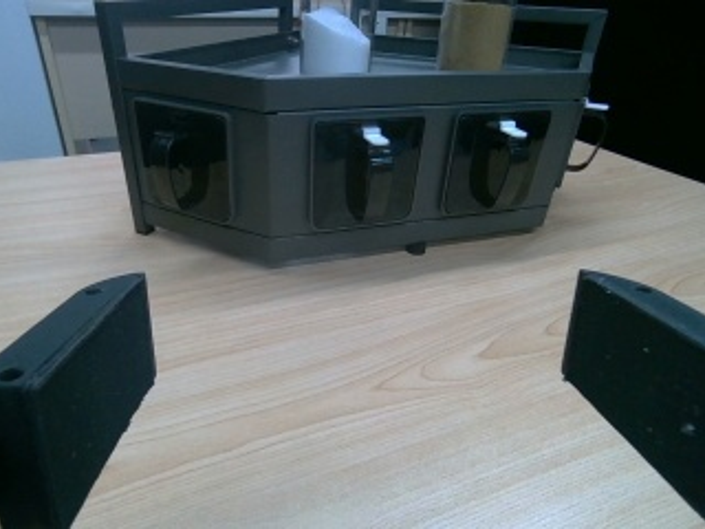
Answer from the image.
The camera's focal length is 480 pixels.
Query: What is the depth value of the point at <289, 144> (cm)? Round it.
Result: 32 centimeters
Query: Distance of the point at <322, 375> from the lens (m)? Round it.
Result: 0.28 meters
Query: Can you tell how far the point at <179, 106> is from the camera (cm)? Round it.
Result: 32 centimeters
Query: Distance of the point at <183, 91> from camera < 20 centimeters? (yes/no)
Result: no
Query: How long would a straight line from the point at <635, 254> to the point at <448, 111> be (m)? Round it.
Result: 0.24 meters
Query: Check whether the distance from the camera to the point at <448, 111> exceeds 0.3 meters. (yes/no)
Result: yes
